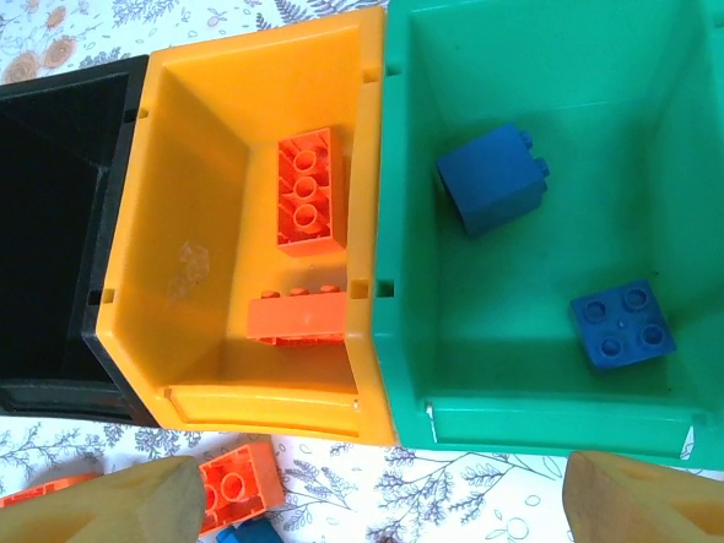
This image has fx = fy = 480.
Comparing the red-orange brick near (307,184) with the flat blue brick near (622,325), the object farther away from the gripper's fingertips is the red-orange brick.
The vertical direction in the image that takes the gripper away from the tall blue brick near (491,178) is down.
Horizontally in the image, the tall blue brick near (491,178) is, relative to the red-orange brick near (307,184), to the right.
